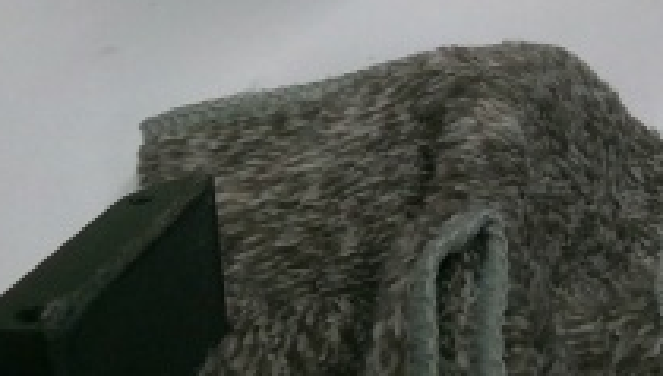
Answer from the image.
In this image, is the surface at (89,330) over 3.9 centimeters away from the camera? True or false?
true

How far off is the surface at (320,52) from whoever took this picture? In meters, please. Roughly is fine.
approximately 0.22 meters

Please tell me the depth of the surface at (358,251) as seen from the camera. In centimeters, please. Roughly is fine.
approximately 15 centimeters

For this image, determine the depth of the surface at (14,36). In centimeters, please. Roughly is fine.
approximately 23 centimeters

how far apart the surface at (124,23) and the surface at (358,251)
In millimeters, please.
approximately 125 millimeters

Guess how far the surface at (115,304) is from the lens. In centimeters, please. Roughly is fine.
approximately 7 centimeters

